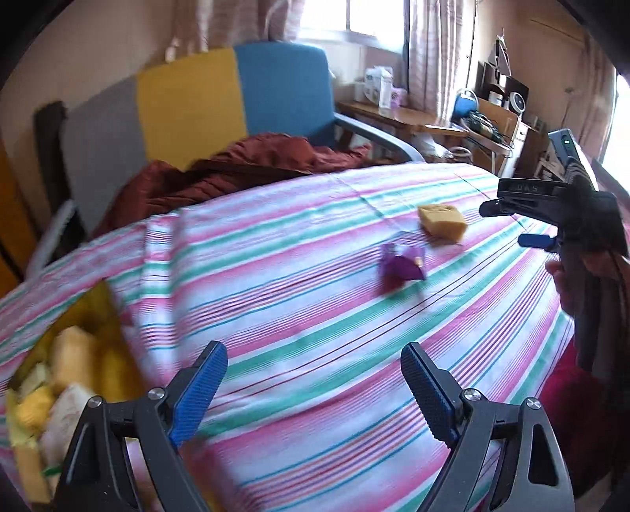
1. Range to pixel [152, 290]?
25.6 centimeters
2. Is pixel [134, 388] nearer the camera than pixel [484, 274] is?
Yes
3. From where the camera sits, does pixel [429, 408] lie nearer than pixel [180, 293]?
Yes
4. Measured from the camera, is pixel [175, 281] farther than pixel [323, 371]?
Yes
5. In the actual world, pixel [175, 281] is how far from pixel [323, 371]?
21.0 centimeters
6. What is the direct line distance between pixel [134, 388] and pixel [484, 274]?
45.3 centimeters
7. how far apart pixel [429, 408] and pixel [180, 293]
27.2 centimeters
